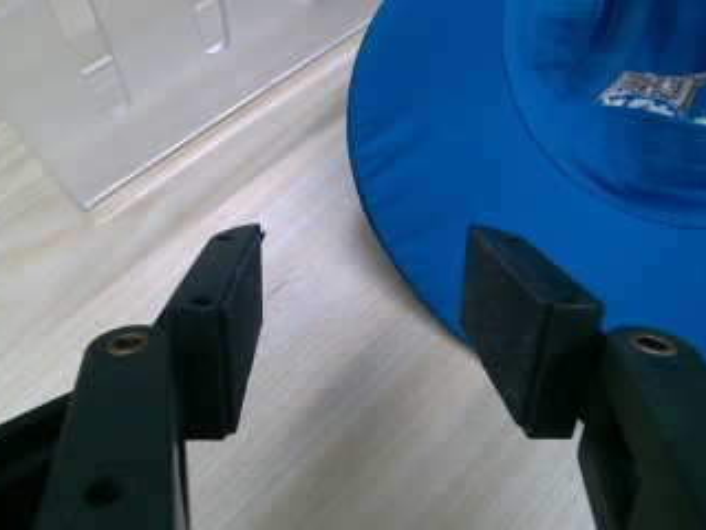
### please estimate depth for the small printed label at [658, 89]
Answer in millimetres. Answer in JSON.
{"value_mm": 165}

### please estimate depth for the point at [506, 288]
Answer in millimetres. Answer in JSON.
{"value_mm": 80}

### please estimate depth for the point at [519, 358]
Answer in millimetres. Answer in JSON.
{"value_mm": 77}

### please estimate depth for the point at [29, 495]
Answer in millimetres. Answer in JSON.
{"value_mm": 60}

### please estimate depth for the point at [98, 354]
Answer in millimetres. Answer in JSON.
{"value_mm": 66}

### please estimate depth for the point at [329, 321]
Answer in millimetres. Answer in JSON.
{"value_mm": 144}

